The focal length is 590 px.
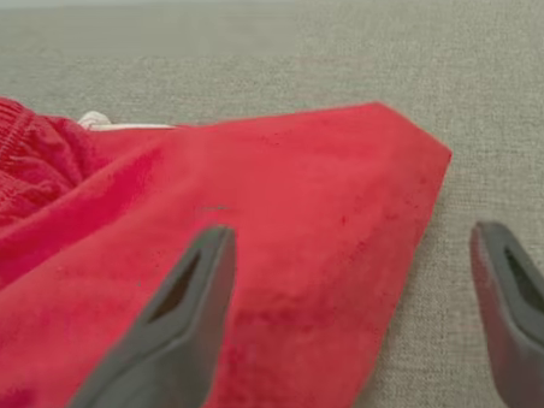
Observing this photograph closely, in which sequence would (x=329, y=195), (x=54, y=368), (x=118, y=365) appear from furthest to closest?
(x=329, y=195), (x=54, y=368), (x=118, y=365)

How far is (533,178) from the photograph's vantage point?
0.692 feet

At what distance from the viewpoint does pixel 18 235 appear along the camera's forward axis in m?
0.18

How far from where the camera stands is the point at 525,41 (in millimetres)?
286

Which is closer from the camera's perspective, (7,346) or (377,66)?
(7,346)

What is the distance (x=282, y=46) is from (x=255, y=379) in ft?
0.75

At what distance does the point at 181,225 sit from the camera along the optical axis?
15.8cm

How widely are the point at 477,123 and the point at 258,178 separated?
11.9 centimetres

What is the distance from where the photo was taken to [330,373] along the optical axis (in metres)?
0.14

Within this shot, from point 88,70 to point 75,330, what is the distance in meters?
0.23

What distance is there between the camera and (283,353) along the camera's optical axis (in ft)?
0.44

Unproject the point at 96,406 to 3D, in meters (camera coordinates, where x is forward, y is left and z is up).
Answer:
(0.075, 0.021, -0.025)

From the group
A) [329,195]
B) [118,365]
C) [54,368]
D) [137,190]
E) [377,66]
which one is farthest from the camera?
[377,66]

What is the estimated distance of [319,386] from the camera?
5.32 inches

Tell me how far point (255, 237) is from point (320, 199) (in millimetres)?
21

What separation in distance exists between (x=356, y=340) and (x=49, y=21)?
342 mm

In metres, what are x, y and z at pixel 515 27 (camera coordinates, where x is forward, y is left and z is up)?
(0.303, -0.130, 0.096)

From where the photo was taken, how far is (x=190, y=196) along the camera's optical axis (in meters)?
0.16

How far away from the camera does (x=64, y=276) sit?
0.15m

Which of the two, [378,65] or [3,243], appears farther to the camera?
[378,65]

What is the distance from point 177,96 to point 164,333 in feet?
0.74

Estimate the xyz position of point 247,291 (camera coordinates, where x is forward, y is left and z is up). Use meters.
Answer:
(0.139, 0.006, -0.020)

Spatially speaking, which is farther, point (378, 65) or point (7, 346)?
point (378, 65)
